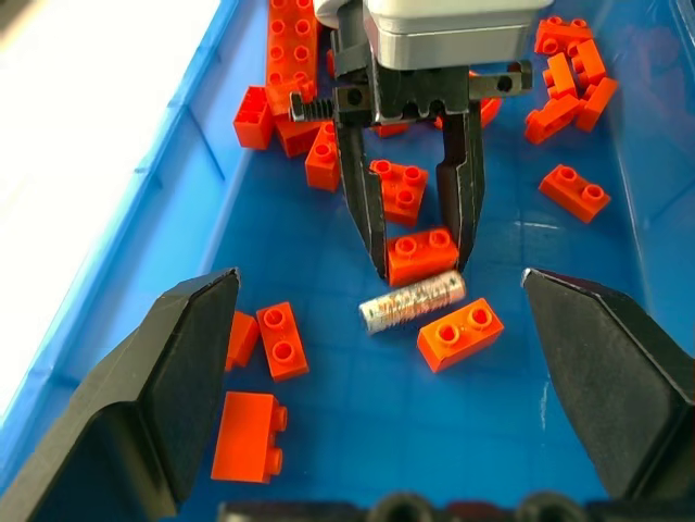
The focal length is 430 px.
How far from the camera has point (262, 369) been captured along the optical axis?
181mm

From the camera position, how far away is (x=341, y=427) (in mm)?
170

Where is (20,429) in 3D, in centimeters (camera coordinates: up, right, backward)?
(-4.6, -8.9, -11.5)

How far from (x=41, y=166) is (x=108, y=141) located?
1.53 inches

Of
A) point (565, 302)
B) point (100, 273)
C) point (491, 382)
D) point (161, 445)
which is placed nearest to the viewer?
point (161, 445)

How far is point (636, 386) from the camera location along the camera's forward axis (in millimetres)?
64

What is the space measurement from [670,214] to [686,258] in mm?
24

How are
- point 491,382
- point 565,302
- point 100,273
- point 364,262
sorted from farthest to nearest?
point 364,262, point 491,382, point 100,273, point 565,302

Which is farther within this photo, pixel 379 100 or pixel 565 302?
pixel 379 100

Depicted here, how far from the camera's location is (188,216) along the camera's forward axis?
0.627 feet

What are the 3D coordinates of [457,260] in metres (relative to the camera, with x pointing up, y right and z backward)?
(0.001, 0.050, -0.192)

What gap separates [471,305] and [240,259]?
0.110m

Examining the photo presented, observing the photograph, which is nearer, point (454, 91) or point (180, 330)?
point (180, 330)

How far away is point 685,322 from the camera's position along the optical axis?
0.169 metres

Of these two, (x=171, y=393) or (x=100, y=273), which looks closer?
(x=171, y=393)

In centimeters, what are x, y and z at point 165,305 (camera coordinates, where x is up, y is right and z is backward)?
(-0.8, -3.2, -7.6)

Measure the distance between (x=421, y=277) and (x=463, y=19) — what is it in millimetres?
112

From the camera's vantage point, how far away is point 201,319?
0.078 metres

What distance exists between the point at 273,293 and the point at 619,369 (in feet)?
0.503

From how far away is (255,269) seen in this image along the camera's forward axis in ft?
0.678

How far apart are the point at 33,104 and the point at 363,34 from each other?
0.761ft

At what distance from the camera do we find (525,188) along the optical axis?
226mm

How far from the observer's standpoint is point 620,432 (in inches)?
2.67
